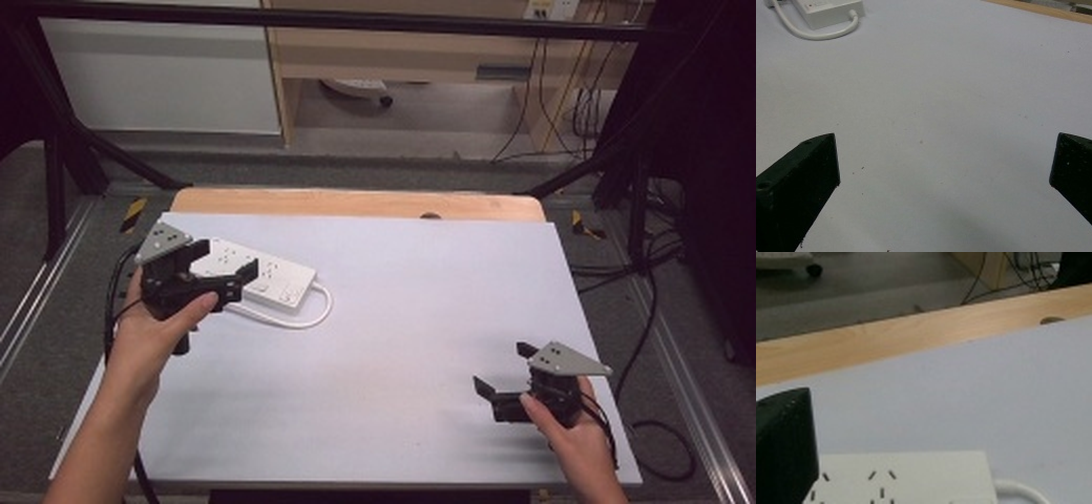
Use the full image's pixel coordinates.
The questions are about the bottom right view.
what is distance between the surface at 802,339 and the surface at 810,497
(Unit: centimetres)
24.2 centimetres
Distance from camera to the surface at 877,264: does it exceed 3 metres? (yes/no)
No
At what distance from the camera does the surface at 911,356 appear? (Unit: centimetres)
42.8 centimetres
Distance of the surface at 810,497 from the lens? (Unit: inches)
10.6 inches
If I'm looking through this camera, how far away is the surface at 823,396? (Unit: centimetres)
37.6 centimetres
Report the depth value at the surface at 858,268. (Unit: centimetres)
186.2 centimetres
